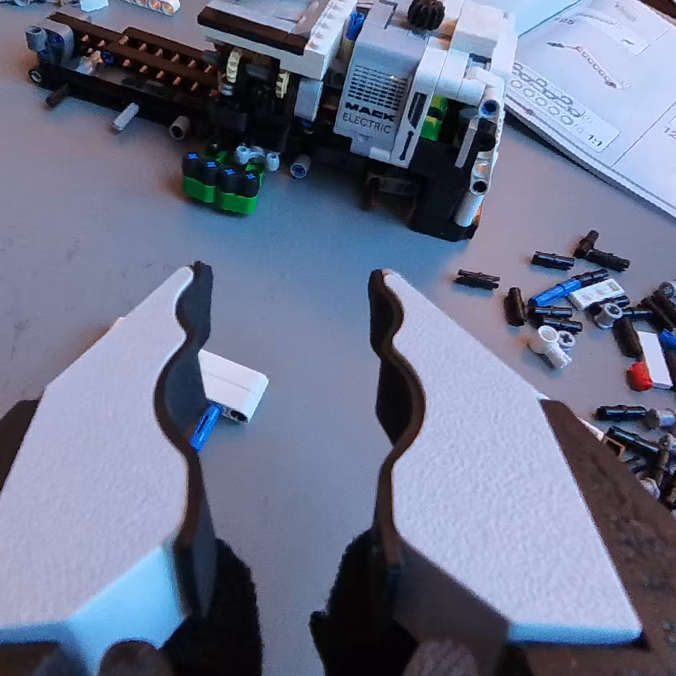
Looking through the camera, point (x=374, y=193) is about 10.1in away.
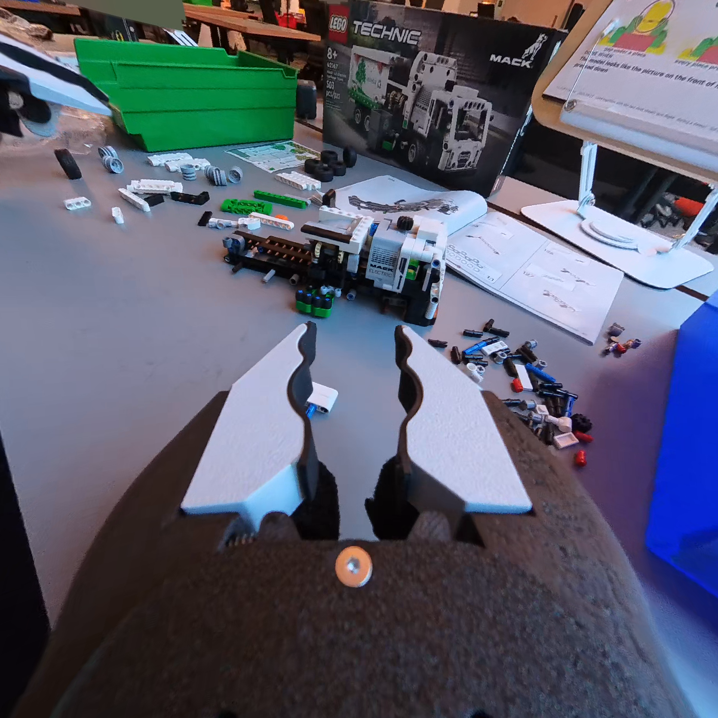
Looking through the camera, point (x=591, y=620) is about 1.8in away.
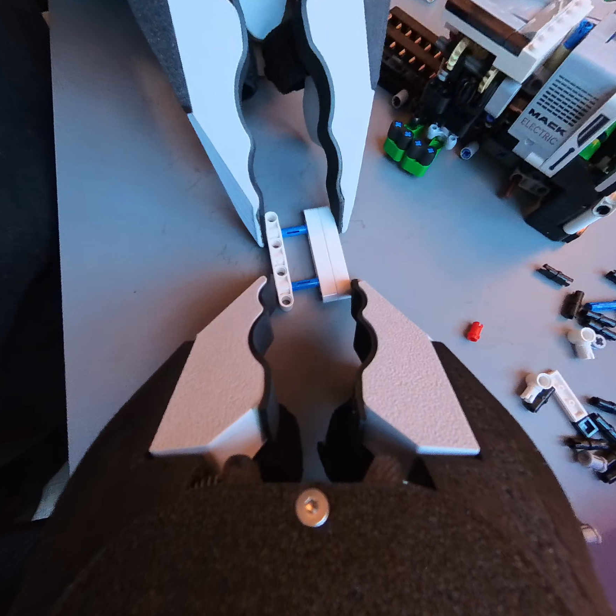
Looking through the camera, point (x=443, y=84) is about 5.8in away.
